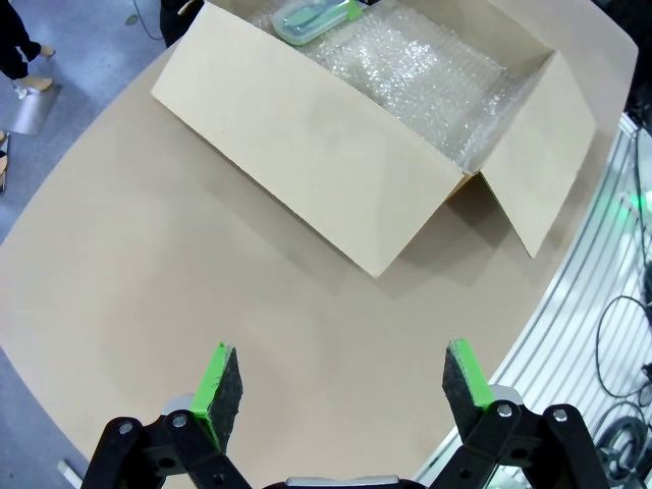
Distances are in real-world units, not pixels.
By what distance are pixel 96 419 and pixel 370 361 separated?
328 mm

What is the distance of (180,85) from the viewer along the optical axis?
36.8 centimetres

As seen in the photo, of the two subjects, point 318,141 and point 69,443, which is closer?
point 318,141

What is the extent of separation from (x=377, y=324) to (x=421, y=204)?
13.8cm

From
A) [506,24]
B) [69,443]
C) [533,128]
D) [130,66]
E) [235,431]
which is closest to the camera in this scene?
[533,128]

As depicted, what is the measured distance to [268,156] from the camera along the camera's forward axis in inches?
13.92

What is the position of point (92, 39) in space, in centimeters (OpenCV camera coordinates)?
(-128.3, -115.8, 149.8)

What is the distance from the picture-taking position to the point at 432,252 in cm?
40.1

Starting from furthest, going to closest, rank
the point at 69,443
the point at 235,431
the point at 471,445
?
the point at 69,443 → the point at 235,431 → the point at 471,445

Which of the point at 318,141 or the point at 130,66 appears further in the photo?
the point at 130,66

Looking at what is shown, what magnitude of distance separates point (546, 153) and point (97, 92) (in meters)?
1.86

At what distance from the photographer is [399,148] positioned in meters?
0.32

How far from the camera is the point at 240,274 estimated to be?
0.39m

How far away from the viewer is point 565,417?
0.08 metres

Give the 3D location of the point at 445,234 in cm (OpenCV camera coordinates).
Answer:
(13.6, -1.7, 40.6)

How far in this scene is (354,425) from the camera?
0.36 m

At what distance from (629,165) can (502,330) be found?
1.959ft

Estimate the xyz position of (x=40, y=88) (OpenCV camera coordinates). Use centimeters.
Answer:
(-151.6, -86.0, 139.7)

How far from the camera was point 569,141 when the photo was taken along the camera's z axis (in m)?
0.36

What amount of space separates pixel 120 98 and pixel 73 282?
0.826 ft

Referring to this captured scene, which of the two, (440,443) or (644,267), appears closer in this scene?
(440,443)

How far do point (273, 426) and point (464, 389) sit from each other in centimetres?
30.4

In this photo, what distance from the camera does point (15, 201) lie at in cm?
132.1
